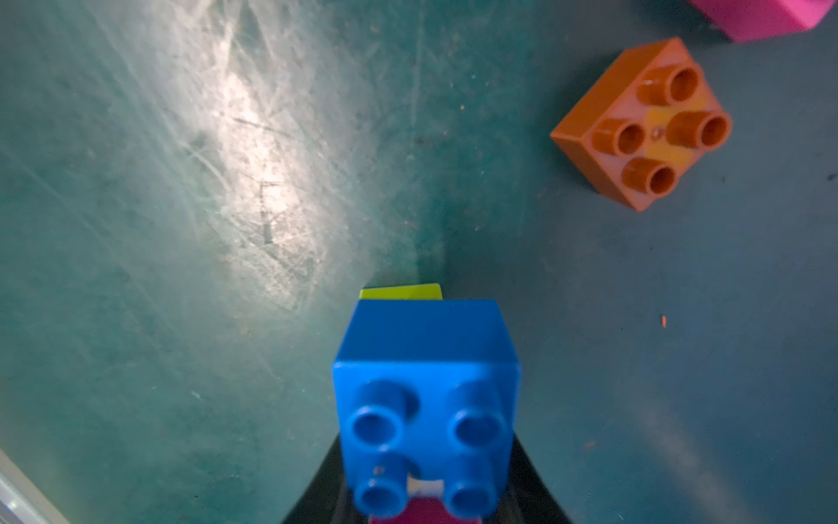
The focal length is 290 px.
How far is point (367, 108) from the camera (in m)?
0.09
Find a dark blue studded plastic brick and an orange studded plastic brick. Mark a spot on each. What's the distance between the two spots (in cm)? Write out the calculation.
Dark blue studded plastic brick: at (426, 363), depth ≈ 6.1 cm
Orange studded plastic brick: at (643, 127), depth ≈ 7.8 cm
Gap in the image plane ≈ 7.9 cm
Depth gap = 7.8 - 6.1 = 1.7 cm
Total distance = √(gap in the image plane² + depth gap²) = √(7.9² + 1.7²) = 8.1 cm
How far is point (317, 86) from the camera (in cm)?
8.9
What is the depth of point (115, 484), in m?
0.15
